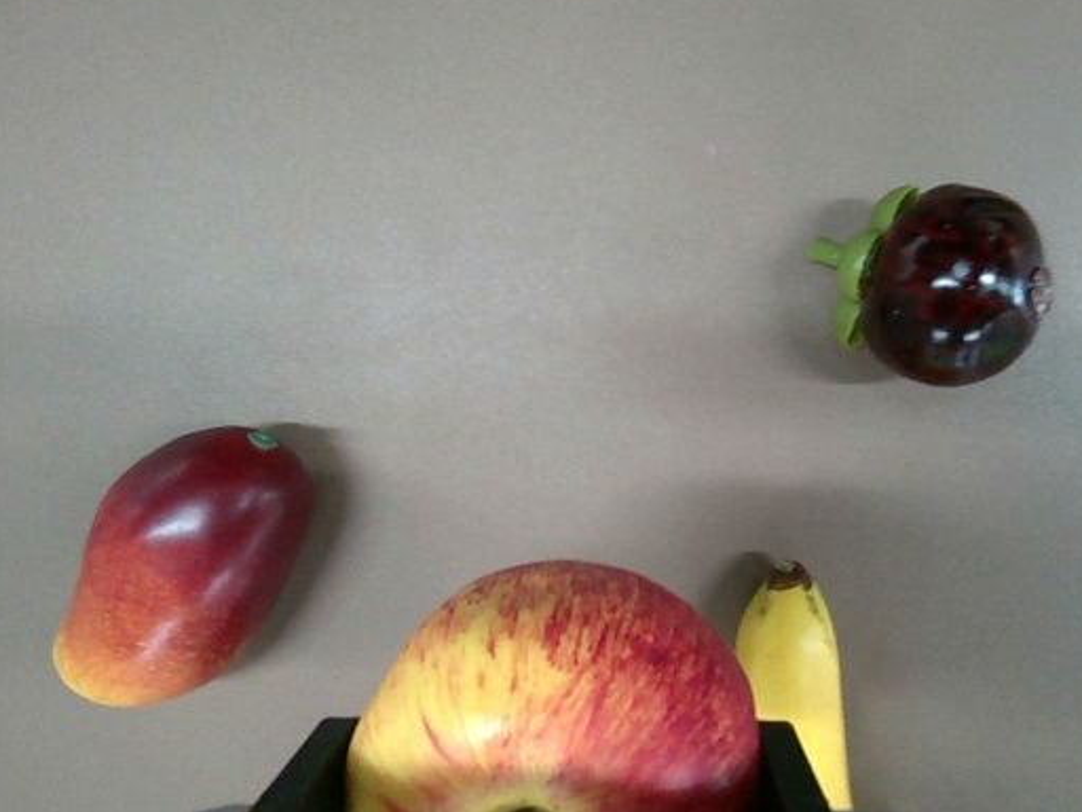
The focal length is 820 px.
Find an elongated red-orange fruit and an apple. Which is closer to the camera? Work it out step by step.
Elongated red-orange fruit: at (182, 561), depth ≈ 26.8 cm
Apple: at (554, 766), depth ≈ 12.0 cm
Comparison: 12.0 < 26.8
Closer to the camera: apple
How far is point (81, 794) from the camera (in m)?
0.349
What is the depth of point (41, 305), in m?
0.316
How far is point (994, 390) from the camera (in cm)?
29.3
